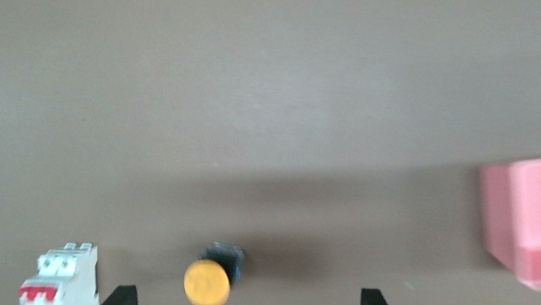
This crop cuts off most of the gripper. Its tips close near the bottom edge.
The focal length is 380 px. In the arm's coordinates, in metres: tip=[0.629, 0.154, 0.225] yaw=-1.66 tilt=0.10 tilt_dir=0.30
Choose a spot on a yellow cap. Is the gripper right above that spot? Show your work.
Yellow cap: pixel (207, 283)
Spot straight below the gripper: (273, 211)
Gap right in the image ≈ -0.053 m
Gap up in the image ≈ -0.047 m
Image right, in the arm's axes = (cos(yaw), sin(yaw)) = (cos(-1.66), sin(-1.66)) = (-0.089, -0.996)
Image up, in the arm's axes = (-sin(yaw), cos(yaw)) = (0.996, -0.089)
Move = gap right * image right + gap up * image up = -0.053 * (-0.089, -0.996) + (-0.047) * (0.996, -0.089) = (-0.042, 0.057) m
New position = tip + move = (0.629, 0.154) + (-0.042, 0.057) = (0.587, 0.211) m
Length of the move = sqrt((-0.042)^2 + 0.057^2) = 0.071 m
Lined up (within 0.02 m)? 0.071 >= 0.02, so no
